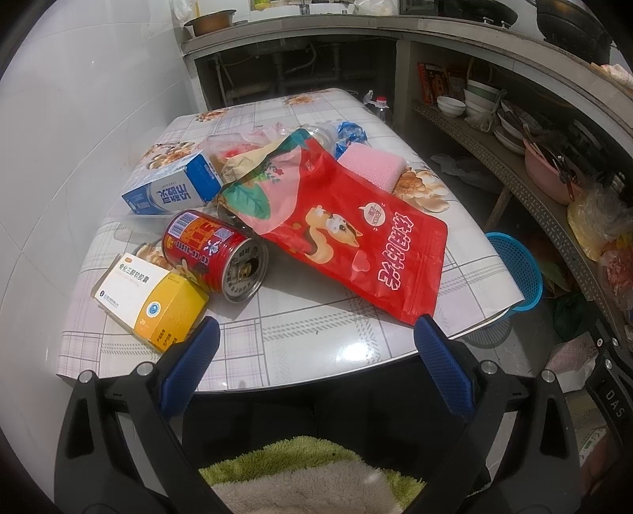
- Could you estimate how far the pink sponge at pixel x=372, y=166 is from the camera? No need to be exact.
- 286 millimetres
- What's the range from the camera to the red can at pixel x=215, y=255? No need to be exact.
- 173 millimetres
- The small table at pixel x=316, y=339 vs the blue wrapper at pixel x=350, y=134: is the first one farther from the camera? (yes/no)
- no
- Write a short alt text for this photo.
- Two black gripper arms with blue pads face a table holding a few packaged items in a kitchen.
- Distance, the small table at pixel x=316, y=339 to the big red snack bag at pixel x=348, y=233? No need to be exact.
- 96 millimetres
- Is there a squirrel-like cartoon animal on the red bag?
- Yes, there is.
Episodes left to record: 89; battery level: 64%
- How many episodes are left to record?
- 89 episodes
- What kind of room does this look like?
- A kitchen.
